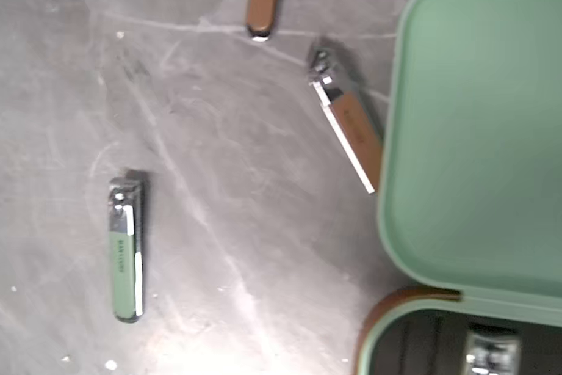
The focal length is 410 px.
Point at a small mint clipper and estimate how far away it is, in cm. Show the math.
Location: (127, 188)
Opposite edges: (125, 322), (126, 176)
Size in the image = sqrt((126 - 125)**2 + (322 - 176)**2) = 146 px
Actual size ~ 5.8 cm
Depth = focal length * actual size / size in the image = 410 * 5.8 / 146 = 16.3 cm
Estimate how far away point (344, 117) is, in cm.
15.8
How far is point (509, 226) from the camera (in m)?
0.158
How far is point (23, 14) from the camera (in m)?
0.175
